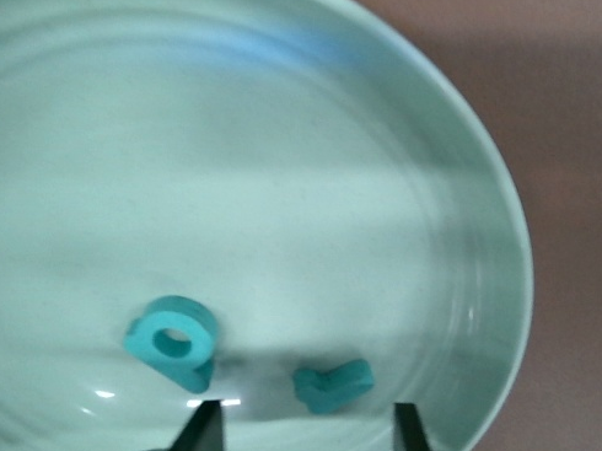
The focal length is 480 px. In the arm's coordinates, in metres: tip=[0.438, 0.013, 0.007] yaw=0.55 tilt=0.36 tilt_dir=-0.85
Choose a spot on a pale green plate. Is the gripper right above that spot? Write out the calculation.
Pale green plate: pixel (204, 129)
Where the gripper would land: (310, 410)
Gap right in the picture ≈ -0.024 m
Gap up in the picture ≈ 0.101 m
Picture right, in the arm's axes = (cos(yaw), sin(yaw)) = (cos(0.55), sin(0.55)) = (0.853, 0.523)
Picture up, in the arm's axes = (-sin(yaw), cos(yaw)) = (-0.523, 0.853)
Move = gap right × picture right + gap up × picture up = -0.024 × (0.853, 0.523) + 0.101 × (-0.523, 0.853) = (-0.073, 0.074) m
Goal = tip + move = (0.438, 0.013) + (-0.073, 0.074) = (0.365, 0.087) m
Distance to move = √((-0.073)² + 0.074²) = 0.104 m
Lined up (within 0.02 m)? 0.104 ≥ 0.02, so no
